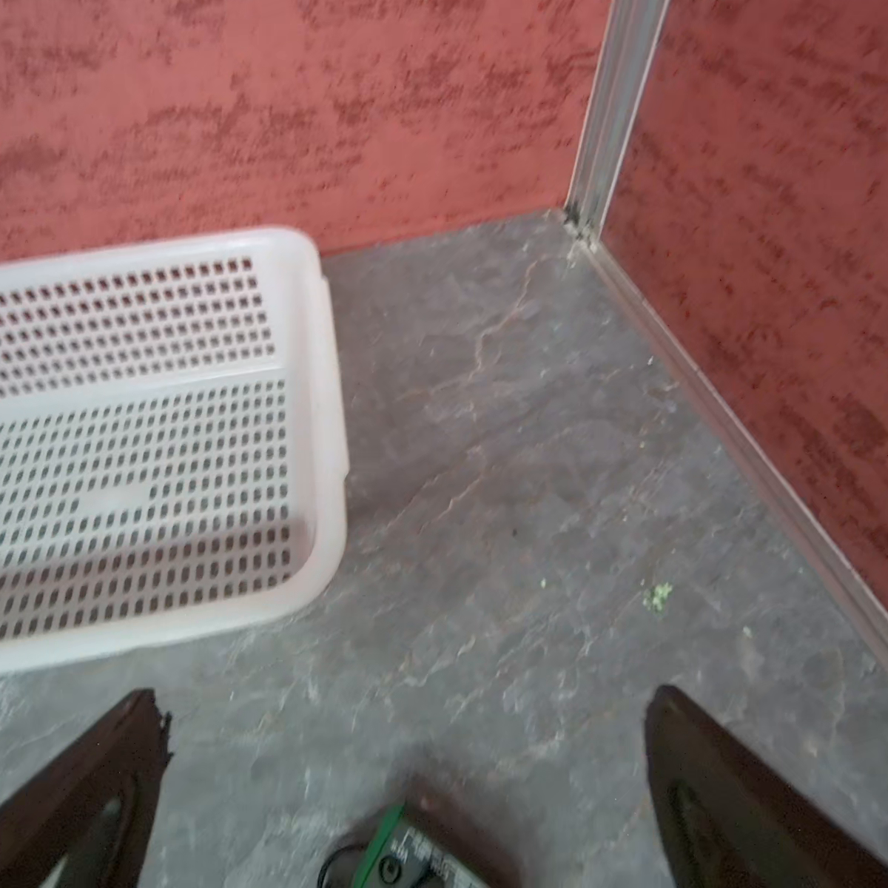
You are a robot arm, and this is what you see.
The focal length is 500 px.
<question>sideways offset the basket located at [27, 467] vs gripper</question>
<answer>Something like 28.5 cm to the left.</answer>
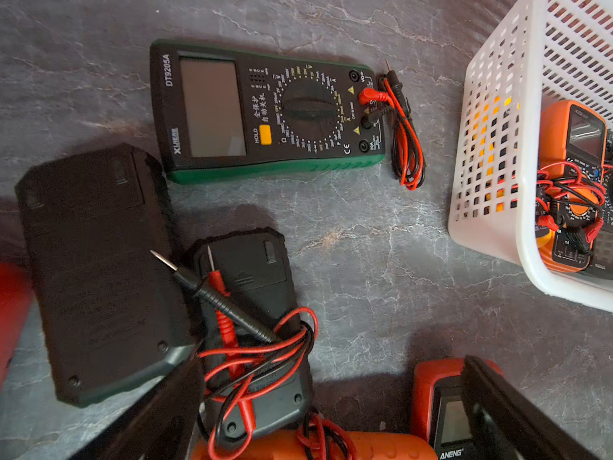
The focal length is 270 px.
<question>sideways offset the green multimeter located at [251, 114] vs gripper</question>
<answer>Something like 5.5 cm to the left.</answer>
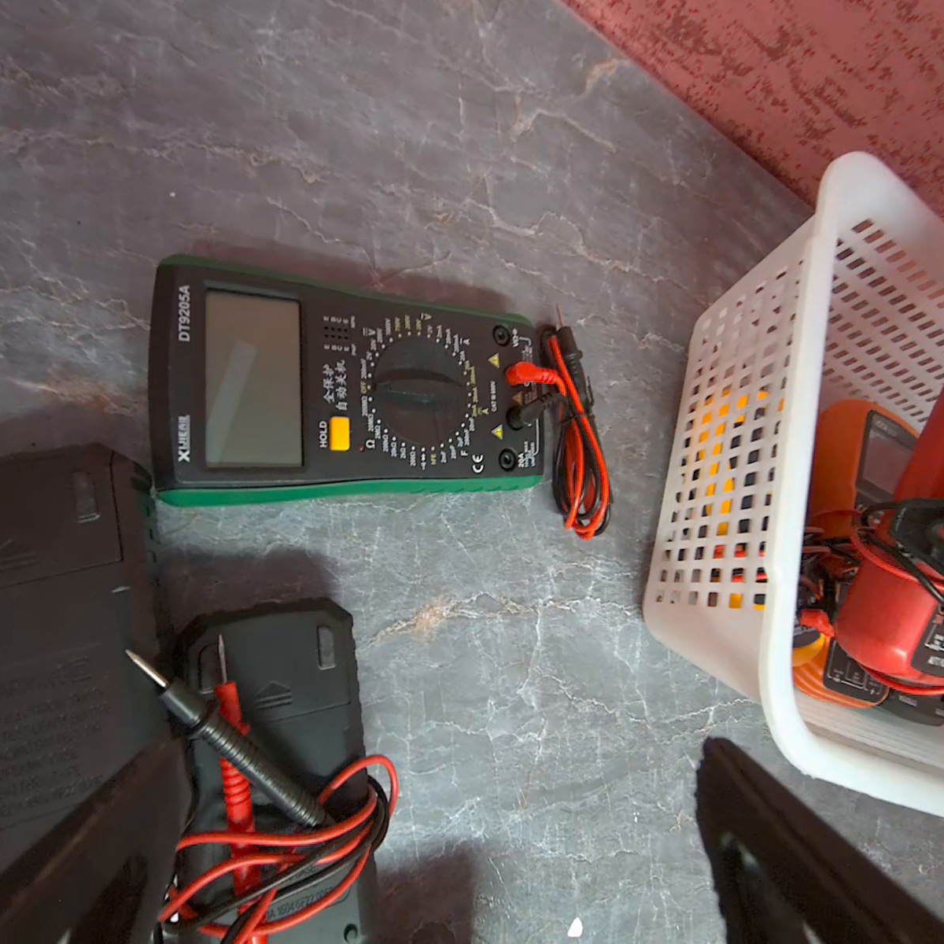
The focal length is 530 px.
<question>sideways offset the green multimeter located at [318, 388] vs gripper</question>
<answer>Something like 4.7 cm to the left.</answer>
